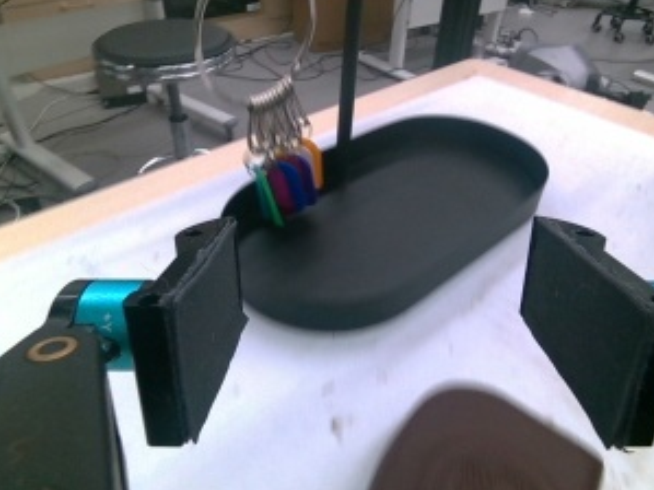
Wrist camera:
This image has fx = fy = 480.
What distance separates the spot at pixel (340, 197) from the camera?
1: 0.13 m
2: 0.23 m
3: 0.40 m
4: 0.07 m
3

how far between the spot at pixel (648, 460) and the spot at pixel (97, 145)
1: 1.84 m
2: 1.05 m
1

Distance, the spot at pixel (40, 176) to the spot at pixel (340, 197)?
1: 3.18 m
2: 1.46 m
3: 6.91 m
2

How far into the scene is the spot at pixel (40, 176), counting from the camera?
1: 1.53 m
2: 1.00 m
1

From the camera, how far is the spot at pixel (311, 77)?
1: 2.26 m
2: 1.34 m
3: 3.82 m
1

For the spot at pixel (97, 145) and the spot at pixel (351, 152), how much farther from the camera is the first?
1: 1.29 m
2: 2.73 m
1

